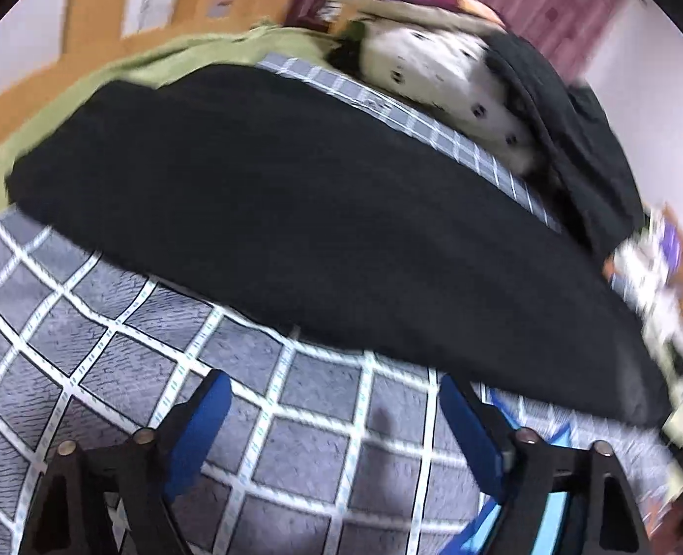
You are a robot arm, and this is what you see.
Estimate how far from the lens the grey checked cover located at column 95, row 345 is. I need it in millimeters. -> Its depth is about 102 mm.
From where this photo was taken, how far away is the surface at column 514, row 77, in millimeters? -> Roughly 370 mm from the viewpoint.
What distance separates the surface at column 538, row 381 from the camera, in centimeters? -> It's about 18.6 cm away.
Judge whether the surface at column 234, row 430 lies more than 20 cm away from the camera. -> No.
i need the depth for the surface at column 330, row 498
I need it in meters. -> About 0.103 m.
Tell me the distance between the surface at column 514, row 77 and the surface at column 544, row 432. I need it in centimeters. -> I'd say 52.1 cm.
